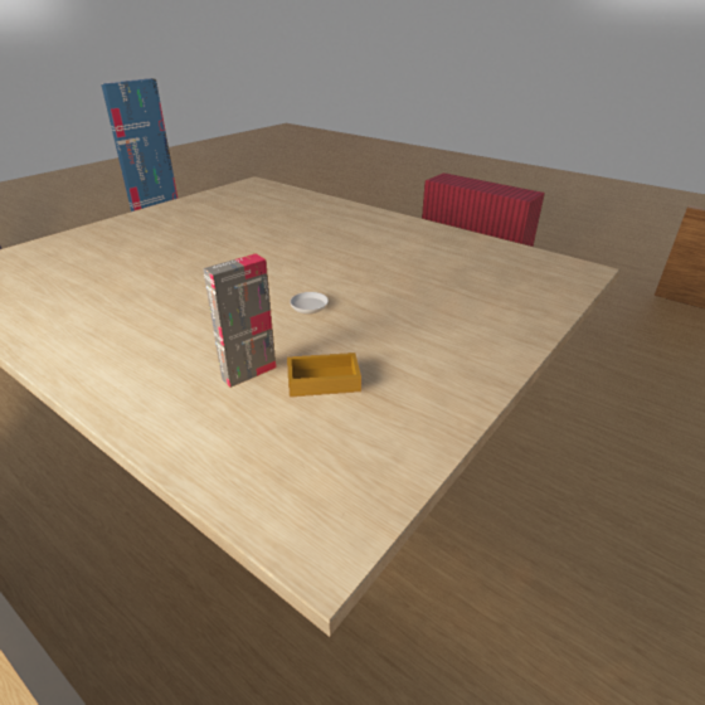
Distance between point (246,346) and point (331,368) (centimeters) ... 15.3 cm
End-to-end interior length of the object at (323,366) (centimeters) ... 10.4 cm
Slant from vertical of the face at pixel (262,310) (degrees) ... 0°
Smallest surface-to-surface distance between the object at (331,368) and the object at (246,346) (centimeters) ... 2.3 cm
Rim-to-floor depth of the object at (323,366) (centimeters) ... 2.4 cm
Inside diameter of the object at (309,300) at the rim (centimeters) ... 7.7 cm
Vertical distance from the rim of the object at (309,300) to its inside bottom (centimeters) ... 1.1 cm
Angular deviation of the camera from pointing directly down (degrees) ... 56°
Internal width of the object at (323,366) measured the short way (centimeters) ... 5.7 cm
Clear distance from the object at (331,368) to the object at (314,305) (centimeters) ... 18.9 cm
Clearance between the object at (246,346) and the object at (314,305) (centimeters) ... 17.0 cm
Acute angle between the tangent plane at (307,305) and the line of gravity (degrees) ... 85°
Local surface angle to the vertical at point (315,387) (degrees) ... 1°
